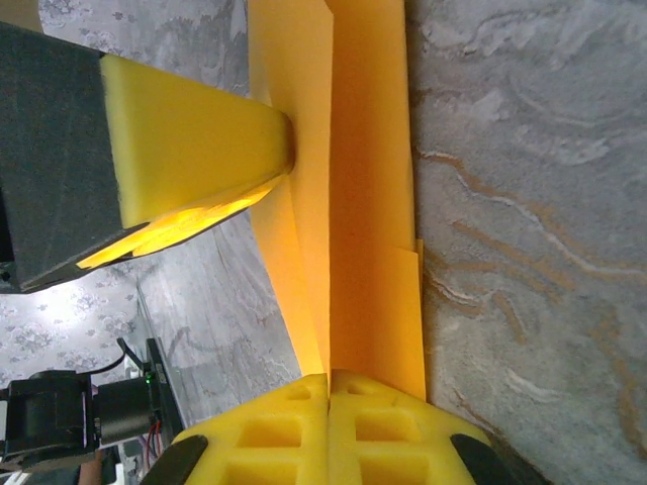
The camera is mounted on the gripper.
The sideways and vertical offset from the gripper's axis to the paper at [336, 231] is 2 millimeters right and 36 millimeters up.
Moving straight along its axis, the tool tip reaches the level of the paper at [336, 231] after 12 millimeters.
